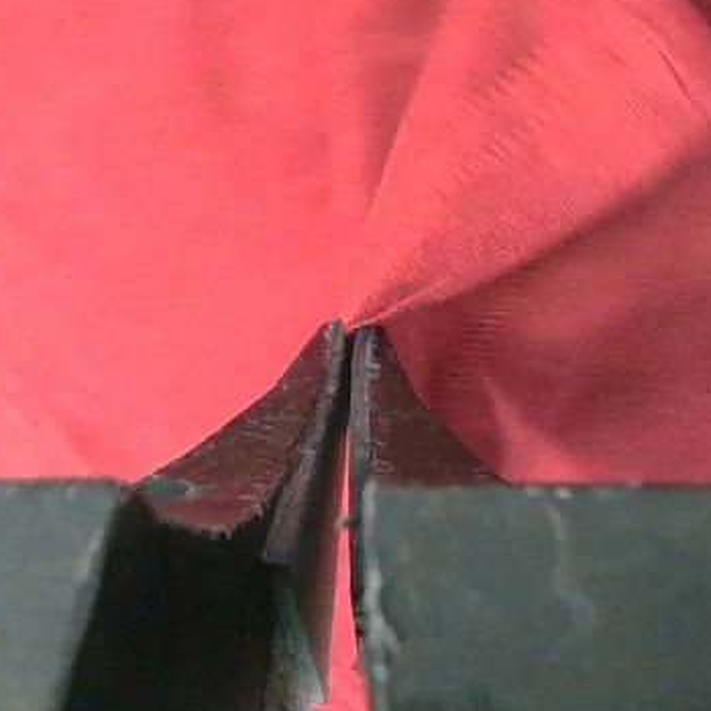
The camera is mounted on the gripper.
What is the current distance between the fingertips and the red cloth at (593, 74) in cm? 6.4
